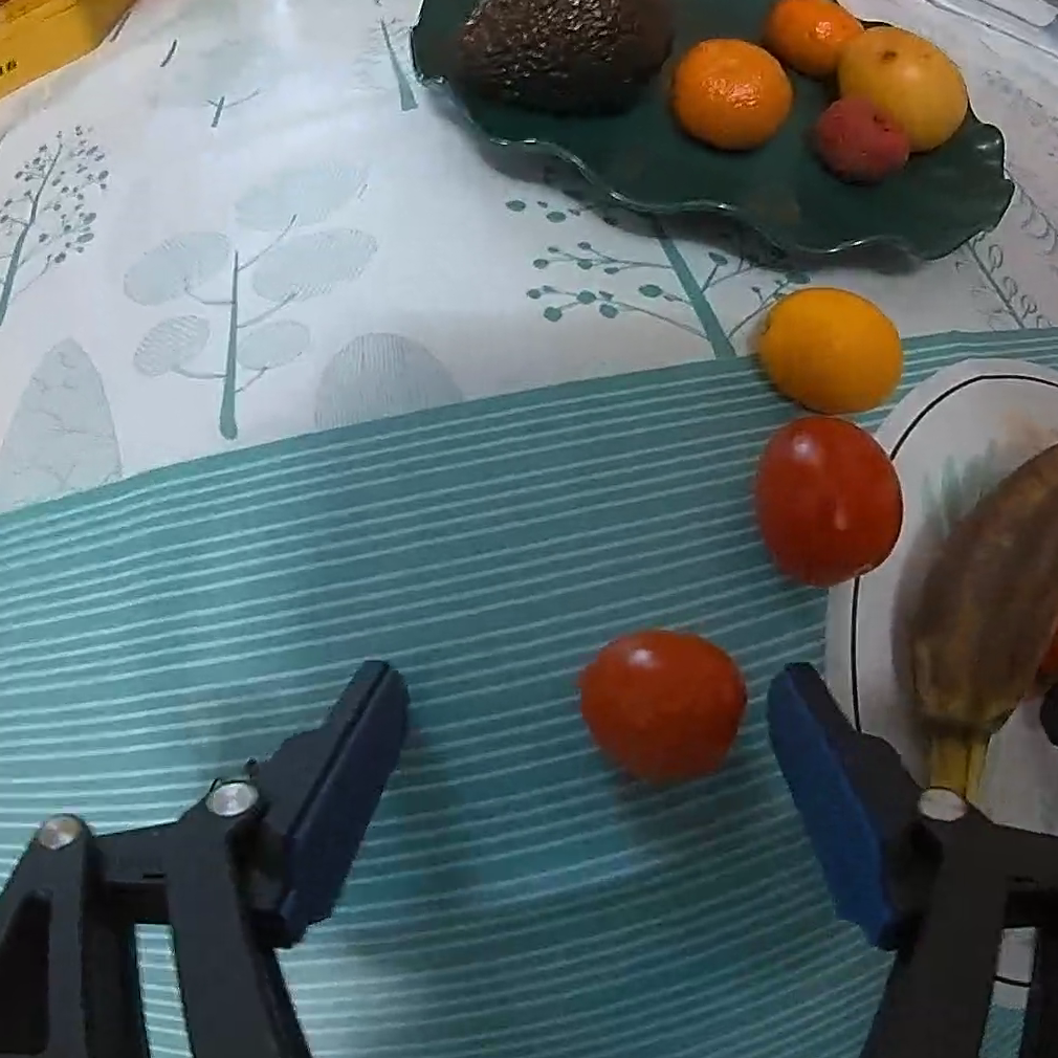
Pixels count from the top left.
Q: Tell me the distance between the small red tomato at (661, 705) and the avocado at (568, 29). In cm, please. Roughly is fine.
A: 18 cm or so.
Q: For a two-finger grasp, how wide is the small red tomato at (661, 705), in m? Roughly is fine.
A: Roughly 0.03 m.
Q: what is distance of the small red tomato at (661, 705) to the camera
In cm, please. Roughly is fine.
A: Roughly 10 cm.
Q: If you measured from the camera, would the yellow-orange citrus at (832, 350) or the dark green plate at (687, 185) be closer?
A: Closer: the yellow-orange citrus
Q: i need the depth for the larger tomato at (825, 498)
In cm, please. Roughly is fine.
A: Estimated at 12 cm.
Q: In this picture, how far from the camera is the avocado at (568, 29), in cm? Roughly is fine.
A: Looks like 15 cm.
